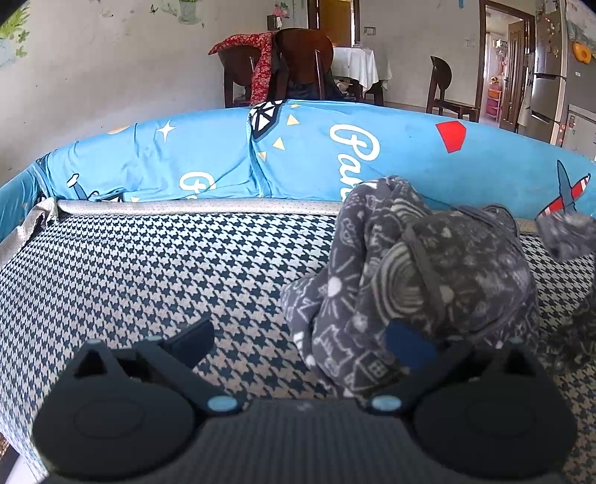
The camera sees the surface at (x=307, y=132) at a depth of 43.0 cm.
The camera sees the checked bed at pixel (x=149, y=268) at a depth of 37.4 cm.
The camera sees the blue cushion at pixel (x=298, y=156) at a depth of 44.6 cm.
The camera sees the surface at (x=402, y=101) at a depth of 323.0 cm.
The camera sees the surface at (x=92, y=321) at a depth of 29.8 cm.
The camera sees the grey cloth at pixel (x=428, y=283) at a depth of 16.1 cm.
